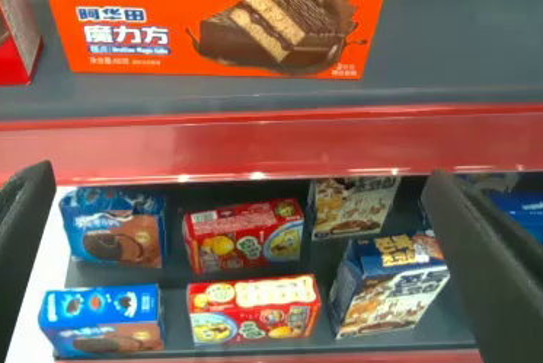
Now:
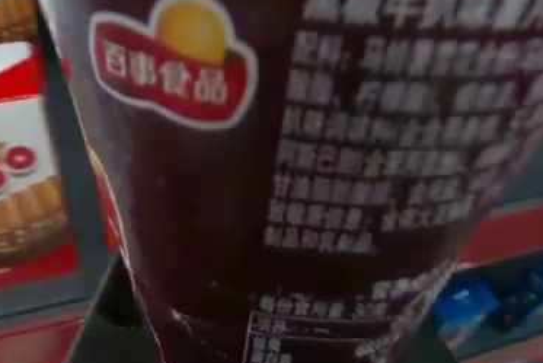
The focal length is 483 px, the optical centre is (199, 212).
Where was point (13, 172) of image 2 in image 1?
out of view
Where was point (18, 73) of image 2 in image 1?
out of view
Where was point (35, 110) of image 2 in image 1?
out of view
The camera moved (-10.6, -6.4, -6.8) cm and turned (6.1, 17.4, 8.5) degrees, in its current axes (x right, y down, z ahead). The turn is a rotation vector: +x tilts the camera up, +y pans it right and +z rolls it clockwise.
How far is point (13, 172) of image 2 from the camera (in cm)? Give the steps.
In image 1: out of view, so can't triangulate
Depth by eye ≈ 20.6 cm
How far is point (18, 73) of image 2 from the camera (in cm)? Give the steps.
In image 1: out of view, so can't triangulate
Depth by eye ≈ 18.6 cm
